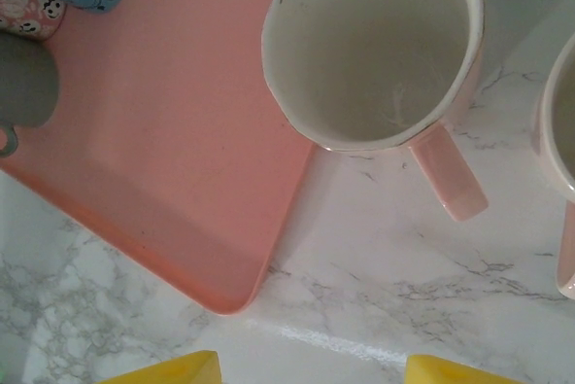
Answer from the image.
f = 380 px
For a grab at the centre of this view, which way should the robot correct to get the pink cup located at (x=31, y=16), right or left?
left
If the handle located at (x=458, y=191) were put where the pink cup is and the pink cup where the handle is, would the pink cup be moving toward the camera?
yes
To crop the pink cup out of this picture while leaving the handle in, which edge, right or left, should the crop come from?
left
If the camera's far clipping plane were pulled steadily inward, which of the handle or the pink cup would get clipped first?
the pink cup
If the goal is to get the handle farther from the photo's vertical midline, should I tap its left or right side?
left
